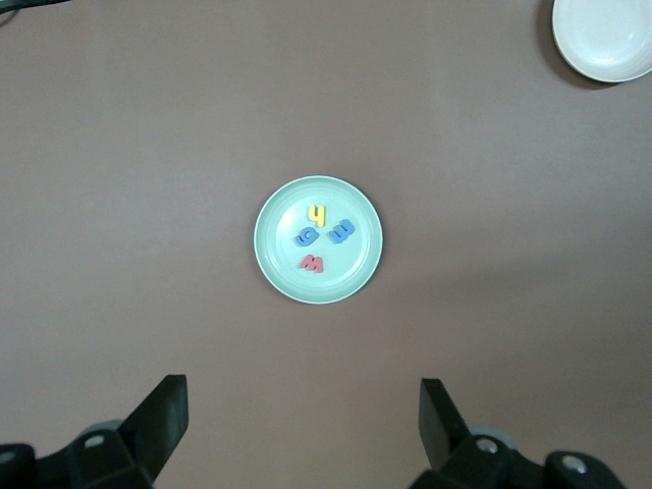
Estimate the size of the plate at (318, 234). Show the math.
Actual span ≈ 19.9 cm
Edges: (318, 175), (318, 303)
Apparent span = 303 - 175 = 128 px
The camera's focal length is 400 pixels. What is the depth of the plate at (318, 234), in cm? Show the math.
Distance = focal length · actual span / apparent span = 400 · 19.9 / 128 = 62.2 cm
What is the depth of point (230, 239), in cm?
63.8
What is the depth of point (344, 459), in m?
0.675
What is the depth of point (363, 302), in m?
0.651
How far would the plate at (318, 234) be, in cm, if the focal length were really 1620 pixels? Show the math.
Distance = focal length · actual span / apparent span = 1620 · 19.9 / 128 = 251.9 cm
